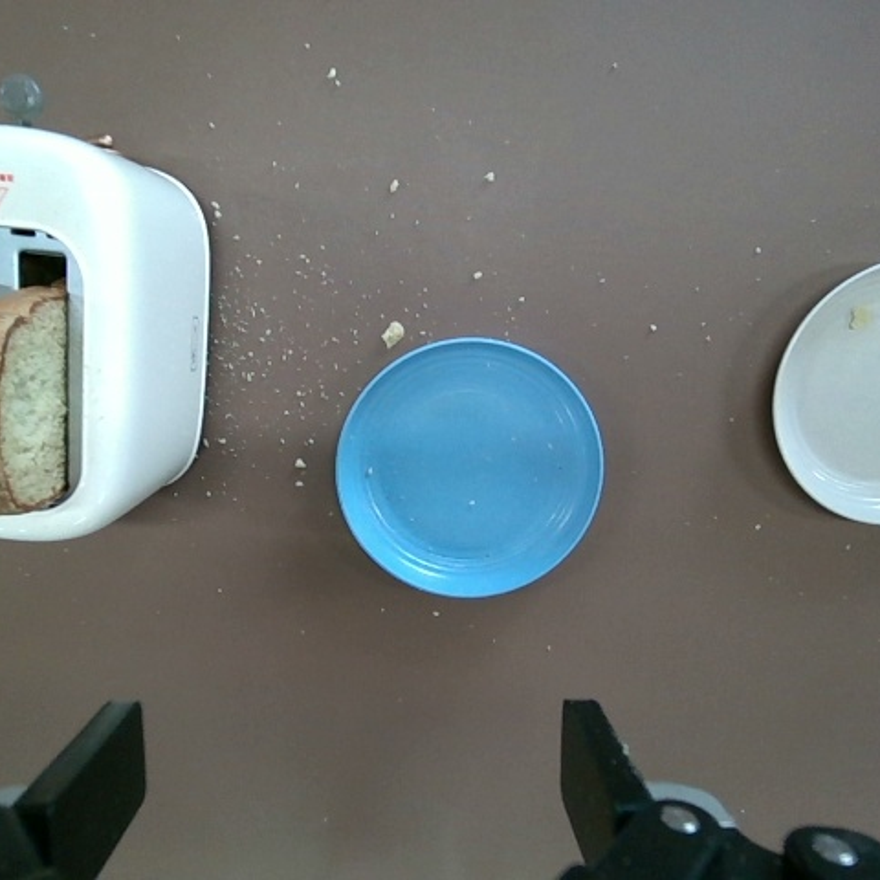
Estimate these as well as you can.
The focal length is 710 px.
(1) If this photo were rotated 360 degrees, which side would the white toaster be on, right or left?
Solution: left
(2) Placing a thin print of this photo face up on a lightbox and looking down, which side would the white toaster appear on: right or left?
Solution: left
